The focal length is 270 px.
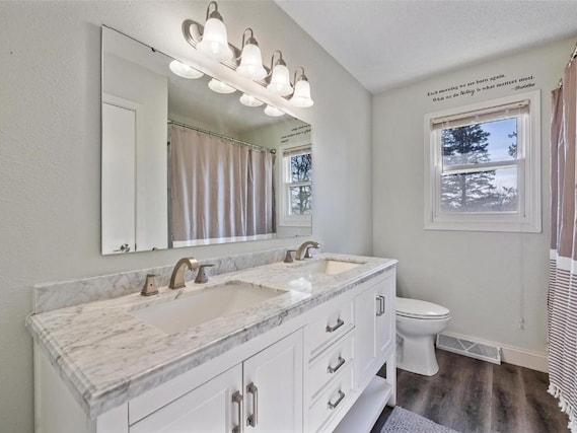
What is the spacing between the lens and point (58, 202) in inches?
32.9

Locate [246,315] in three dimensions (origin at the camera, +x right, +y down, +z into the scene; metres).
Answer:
(-0.11, 0.27, 0.72)

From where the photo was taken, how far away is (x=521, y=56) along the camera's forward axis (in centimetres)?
192

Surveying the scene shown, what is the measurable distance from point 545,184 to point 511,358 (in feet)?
4.41

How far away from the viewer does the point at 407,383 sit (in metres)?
1.79

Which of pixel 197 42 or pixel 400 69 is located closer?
pixel 197 42

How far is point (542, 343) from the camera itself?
187 cm

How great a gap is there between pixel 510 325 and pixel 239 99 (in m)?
2.52

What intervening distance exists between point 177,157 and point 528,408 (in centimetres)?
237

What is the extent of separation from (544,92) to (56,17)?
2.78 meters

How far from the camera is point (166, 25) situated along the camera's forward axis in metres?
1.09

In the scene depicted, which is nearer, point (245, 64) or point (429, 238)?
point (245, 64)

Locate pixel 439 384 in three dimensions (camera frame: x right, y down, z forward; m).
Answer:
(1.03, 1.14, 1.75)

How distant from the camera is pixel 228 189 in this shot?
1353 millimetres

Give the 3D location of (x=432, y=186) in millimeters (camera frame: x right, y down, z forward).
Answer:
(1292, -272, 2315)

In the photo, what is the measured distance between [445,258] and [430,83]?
156cm

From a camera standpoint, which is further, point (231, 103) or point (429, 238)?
point (429, 238)

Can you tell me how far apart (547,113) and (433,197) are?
37.3 inches

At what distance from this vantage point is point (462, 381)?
5.82 ft

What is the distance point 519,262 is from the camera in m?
1.95

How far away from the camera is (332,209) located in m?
2.05

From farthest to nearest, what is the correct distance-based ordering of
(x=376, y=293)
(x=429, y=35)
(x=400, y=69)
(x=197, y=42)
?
(x=400, y=69)
(x=429, y=35)
(x=376, y=293)
(x=197, y=42)

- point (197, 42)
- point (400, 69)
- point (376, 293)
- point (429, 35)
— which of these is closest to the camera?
point (197, 42)
